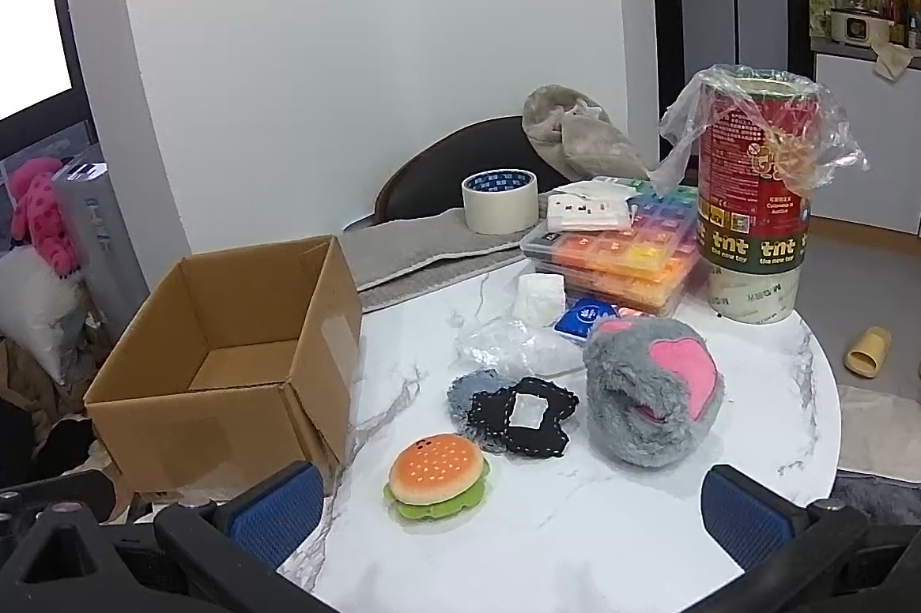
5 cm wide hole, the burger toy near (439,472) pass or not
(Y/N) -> N.
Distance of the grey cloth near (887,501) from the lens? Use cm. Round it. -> 105 cm.
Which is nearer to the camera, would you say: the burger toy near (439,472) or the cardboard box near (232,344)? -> The burger toy.
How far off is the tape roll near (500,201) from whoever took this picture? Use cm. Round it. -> 63 cm.
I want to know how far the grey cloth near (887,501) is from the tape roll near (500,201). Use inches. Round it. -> 42 in.
